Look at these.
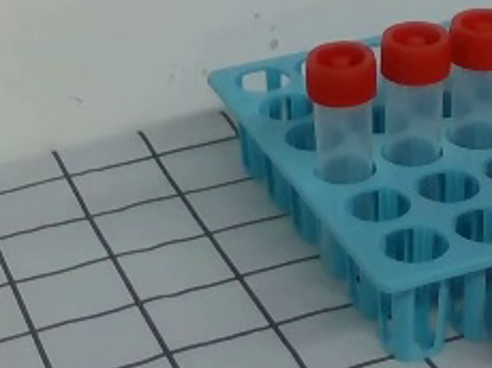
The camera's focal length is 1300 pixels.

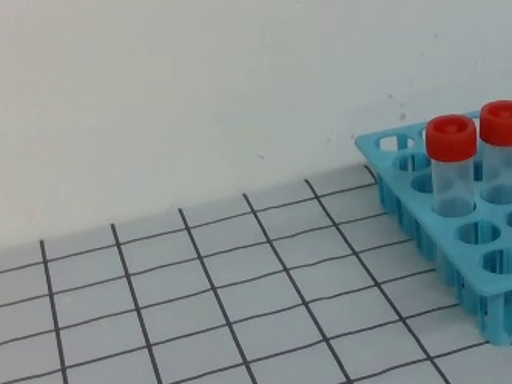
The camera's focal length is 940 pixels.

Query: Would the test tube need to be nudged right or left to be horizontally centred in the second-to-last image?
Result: Left.
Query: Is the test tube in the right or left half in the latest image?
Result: Right.
